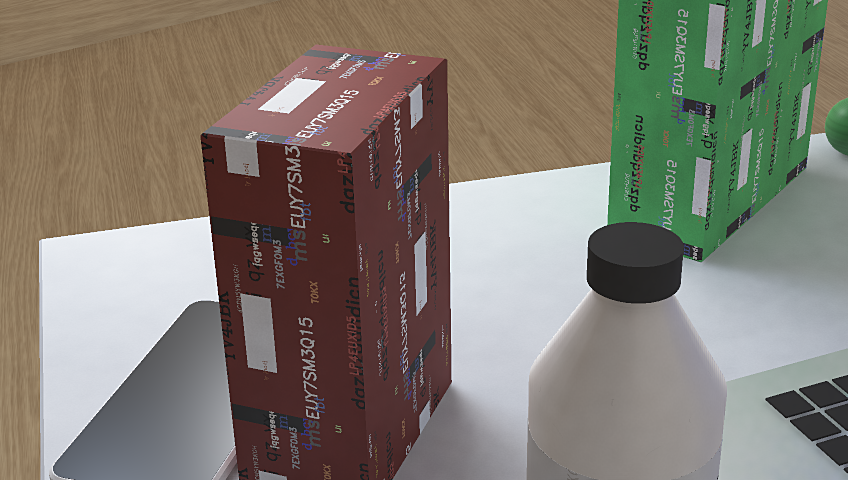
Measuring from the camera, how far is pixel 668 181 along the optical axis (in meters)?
0.74

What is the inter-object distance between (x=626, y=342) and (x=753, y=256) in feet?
1.21

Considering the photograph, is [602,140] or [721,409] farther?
[602,140]

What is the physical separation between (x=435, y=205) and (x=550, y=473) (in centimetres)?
18.0

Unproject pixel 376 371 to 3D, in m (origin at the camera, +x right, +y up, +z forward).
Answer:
(-0.020, -0.055, 0.537)

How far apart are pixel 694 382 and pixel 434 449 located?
20.9 cm

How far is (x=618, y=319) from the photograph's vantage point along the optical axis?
1.338 ft

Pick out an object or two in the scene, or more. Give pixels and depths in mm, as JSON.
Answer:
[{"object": "bottle", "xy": [627, 373], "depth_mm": 406}]

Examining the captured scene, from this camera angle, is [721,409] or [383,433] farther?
[383,433]

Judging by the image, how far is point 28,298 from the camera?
2124mm

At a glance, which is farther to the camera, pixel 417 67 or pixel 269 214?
pixel 417 67

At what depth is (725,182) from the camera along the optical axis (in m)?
0.74

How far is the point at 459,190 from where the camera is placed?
83.7 centimetres

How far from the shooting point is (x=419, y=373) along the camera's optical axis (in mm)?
592

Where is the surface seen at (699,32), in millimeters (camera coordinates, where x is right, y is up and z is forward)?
(146, 110, 688)

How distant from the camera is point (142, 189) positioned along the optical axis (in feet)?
8.13

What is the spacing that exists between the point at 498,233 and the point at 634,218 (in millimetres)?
82

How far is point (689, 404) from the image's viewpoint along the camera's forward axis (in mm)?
410
